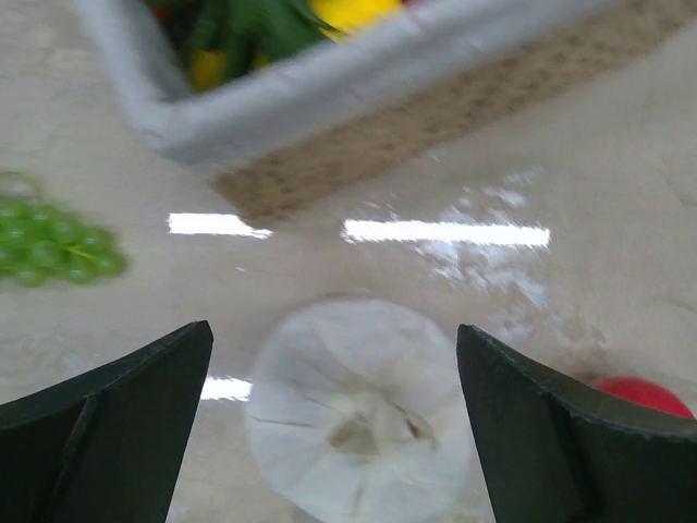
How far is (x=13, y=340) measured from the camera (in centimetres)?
30.4

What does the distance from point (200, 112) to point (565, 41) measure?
17.0cm

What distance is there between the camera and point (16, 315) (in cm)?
30.4

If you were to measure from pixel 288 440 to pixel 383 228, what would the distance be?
0.552 feet

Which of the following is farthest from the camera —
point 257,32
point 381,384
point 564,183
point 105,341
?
point 564,183

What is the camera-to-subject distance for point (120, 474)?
9.1 cm

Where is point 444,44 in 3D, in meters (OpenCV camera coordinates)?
(0.030, -0.075, 0.143)

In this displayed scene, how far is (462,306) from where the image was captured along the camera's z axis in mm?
320

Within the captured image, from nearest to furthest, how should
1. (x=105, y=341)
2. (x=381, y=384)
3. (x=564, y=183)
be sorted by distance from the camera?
1. (x=381, y=384)
2. (x=105, y=341)
3. (x=564, y=183)

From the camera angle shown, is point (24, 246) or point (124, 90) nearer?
point (124, 90)

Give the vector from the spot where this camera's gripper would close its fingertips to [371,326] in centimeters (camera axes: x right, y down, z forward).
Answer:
(1.6, 0.6, 6.2)

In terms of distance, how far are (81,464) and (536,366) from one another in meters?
0.10

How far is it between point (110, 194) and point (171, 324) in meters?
0.11

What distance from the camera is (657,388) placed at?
0.934ft

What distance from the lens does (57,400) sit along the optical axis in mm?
81

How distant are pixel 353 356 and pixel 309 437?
1.78 inches

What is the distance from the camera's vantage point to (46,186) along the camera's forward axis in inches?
12.09

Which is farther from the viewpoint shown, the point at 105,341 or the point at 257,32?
the point at 105,341

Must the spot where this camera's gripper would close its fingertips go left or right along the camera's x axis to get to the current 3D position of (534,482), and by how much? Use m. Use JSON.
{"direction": "right", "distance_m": 0.045}

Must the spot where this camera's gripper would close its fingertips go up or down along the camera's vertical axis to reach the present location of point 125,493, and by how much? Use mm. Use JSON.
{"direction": "down", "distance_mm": 26}

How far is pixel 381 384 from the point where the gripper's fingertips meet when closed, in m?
0.08

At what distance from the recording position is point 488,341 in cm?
12.2

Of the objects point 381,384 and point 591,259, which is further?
point 591,259

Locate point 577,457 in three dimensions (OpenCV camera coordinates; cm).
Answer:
(3.7, 3.2, 7.0)

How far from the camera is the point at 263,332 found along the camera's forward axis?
1.026 ft

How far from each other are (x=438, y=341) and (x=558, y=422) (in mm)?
139

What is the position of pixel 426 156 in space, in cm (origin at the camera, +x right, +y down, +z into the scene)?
(5.1, -7.8, 30.4)
